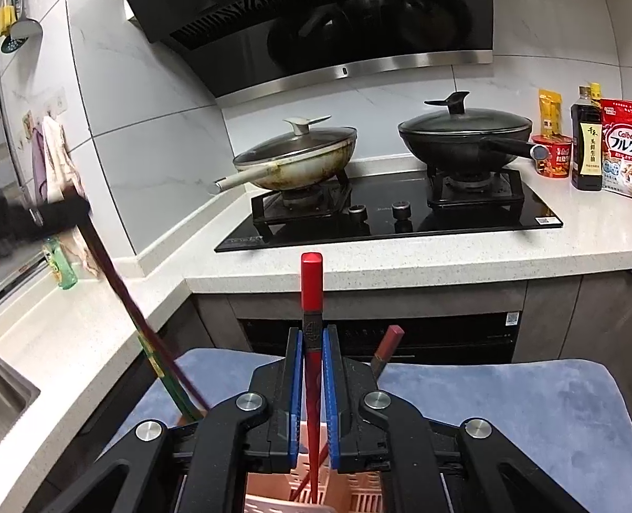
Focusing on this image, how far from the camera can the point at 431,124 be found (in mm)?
622

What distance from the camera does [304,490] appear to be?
0.792 ft

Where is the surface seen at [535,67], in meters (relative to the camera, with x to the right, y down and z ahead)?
(0.681, -0.586, 0.712)

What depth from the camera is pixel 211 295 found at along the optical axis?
26.60 inches

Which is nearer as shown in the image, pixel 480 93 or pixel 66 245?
pixel 66 245

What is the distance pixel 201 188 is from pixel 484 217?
0.786 meters

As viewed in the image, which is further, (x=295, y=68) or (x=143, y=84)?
(x=295, y=68)

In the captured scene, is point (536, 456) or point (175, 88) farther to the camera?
point (175, 88)

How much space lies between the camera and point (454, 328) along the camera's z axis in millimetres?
568

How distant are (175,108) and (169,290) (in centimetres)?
55.3

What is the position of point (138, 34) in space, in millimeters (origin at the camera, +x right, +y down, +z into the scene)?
(-485, -612, 640)

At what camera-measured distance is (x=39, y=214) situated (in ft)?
0.340

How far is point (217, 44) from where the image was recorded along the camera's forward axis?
77.1 centimetres

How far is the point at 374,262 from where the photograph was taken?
550 mm

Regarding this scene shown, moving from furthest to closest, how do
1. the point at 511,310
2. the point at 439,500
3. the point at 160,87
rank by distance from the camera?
the point at 160,87 → the point at 511,310 → the point at 439,500

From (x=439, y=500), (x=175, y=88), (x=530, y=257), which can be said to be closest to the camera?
(x=439, y=500)

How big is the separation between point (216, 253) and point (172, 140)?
373 mm

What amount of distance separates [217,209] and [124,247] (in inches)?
14.43

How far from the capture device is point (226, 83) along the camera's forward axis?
907 mm

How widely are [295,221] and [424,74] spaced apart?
60.1 centimetres

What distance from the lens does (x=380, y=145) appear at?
990mm

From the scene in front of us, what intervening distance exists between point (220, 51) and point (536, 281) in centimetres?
98.2

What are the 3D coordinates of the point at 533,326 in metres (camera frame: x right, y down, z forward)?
(0.421, 0.135, 0.520)
